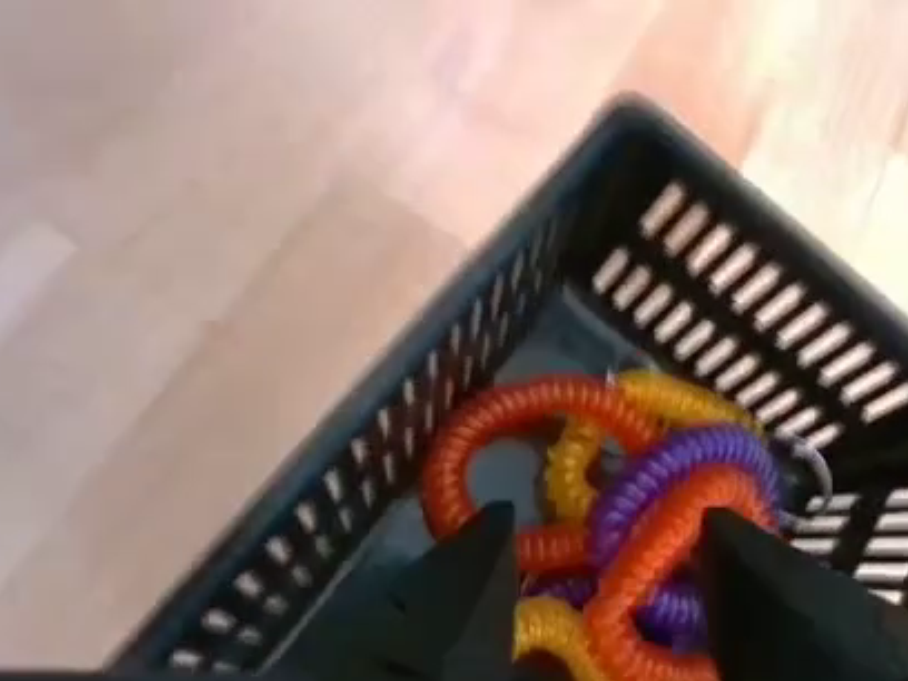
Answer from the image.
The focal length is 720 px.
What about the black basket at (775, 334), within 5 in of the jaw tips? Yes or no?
yes
